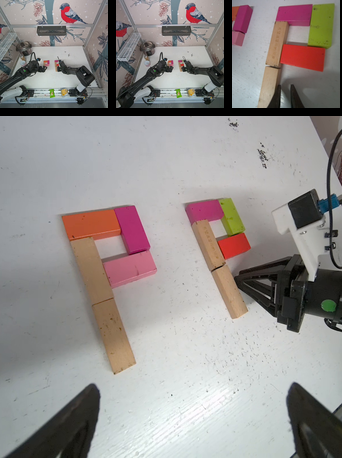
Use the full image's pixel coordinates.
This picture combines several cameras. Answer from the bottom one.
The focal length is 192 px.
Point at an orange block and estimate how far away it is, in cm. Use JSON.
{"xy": [89, 227], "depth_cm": 23.3}
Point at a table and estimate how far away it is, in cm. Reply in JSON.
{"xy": [8, 190], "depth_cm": 22.1}
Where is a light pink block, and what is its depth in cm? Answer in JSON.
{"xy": [131, 270], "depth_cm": 23.9}
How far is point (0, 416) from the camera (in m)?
0.174
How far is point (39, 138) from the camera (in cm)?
25.0
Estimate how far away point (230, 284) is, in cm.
29.5
